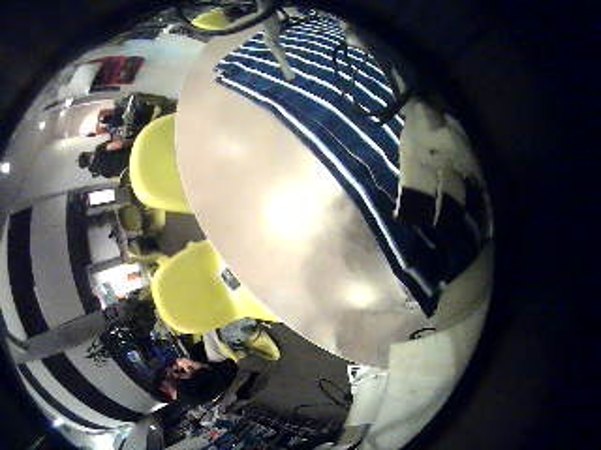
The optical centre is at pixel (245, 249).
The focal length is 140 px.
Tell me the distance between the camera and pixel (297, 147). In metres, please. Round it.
0.13m.
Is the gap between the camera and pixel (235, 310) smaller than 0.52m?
Nope.
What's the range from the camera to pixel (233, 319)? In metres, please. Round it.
0.75m.
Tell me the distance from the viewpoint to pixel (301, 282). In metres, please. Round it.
0.17m.
